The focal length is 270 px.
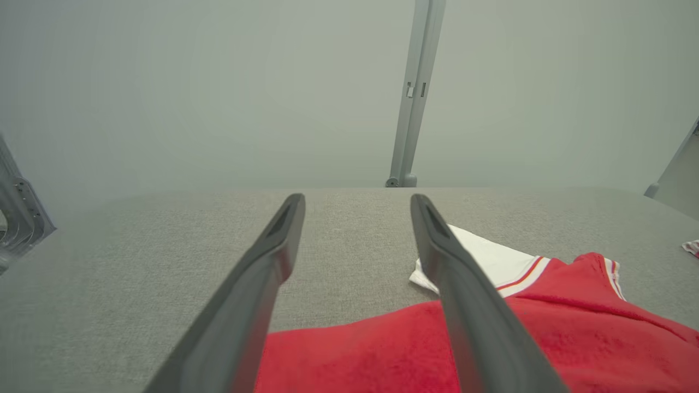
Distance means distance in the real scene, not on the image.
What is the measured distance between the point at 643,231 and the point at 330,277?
0.493 m

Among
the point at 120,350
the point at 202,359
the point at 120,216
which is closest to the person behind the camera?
the point at 202,359

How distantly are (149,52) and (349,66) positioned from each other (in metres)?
0.428

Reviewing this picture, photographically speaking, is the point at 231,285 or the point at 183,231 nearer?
the point at 231,285

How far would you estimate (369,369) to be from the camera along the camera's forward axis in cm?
16.3

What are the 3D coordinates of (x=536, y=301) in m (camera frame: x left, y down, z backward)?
(-0.159, 0.098, -0.221)

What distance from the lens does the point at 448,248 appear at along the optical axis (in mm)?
78

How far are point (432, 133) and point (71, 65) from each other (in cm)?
85.5

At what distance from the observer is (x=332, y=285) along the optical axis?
0.850ft

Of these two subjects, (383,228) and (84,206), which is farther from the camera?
(84,206)

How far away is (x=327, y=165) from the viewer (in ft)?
2.391

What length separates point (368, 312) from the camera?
237mm

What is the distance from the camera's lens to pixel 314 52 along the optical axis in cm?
59.1

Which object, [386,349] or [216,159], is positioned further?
[216,159]

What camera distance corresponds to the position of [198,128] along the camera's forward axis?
63.6 cm

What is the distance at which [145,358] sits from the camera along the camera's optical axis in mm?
191

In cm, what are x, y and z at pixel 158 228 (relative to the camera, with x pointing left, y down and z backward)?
(23.6, 5.2, -32.3)

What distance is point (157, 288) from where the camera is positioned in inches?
9.64

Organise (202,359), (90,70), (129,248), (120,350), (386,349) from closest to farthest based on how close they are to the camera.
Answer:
1. (202,359)
2. (386,349)
3. (120,350)
4. (129,248)
5. (90,70)

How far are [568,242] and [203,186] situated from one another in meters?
0.777

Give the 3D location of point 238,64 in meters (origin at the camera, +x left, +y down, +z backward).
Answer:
(0.245, -0.270, -0.582)

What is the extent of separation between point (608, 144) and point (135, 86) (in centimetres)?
132.6

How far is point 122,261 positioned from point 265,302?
11.88 inches
